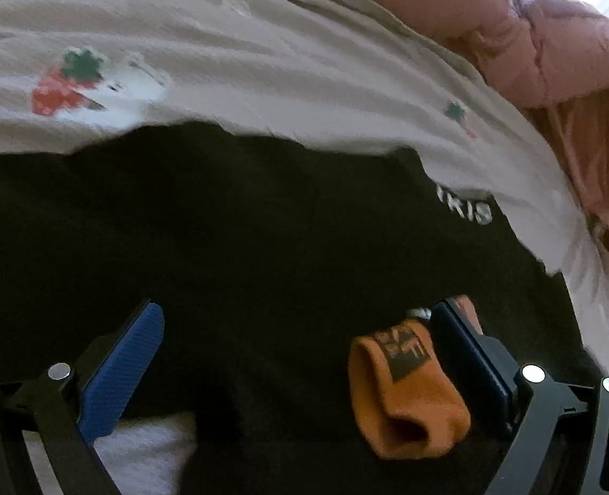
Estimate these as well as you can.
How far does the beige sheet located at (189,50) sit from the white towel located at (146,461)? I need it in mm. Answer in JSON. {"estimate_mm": 261}
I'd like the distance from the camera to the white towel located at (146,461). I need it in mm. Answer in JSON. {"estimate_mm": 104}
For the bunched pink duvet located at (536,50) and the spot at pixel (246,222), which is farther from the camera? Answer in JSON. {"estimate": "bunched pink duvet located at (536,50)"}
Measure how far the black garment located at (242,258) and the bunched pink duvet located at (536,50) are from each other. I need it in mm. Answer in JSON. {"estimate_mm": 578}
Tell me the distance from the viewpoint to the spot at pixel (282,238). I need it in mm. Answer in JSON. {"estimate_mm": 176}
